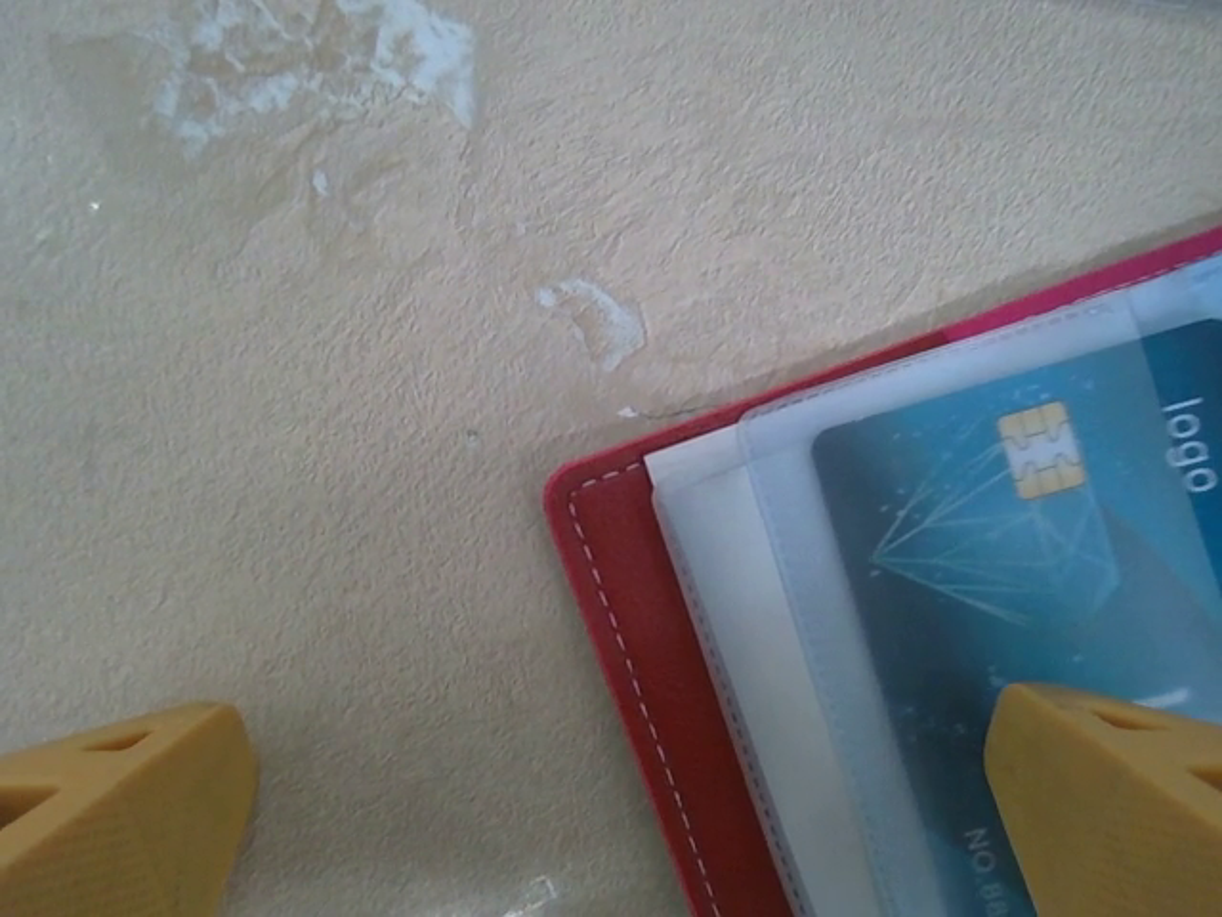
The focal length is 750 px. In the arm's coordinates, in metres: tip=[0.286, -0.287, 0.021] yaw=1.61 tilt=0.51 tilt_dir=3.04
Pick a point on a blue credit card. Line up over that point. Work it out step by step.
Blue credit card: at (993, 535)
Going straight down, the gripper lands at: (607, 718)
Error right in the image ≈ 0.048 m
Error up in the image ≈ 0.024 m
Image right, in the arm's axes = (cos(yaw), sin(yaw)) = (cos(1.61), sin(1.61)) = (-0.039, 0.999)
Image up, in the arm's axes = (-sin(yaw), cos(yaw)) = (-0.999, -0.039)
Move = error right × image right + error up × image up = 0.048 × (-0.039, 0.999) + 0.024 × (-0.999, -0.039) = (-0.026, 0.047) m
New position = tip + move = (0.286, -0.287) + (-0.026, 0.047) = (0.260, -0.240) m
Length of the move = √((-0.026)² + 0.047²) = 0.054 m
Already lined up (within 0.02 m)? 0.054 ≥ 0.02, so no
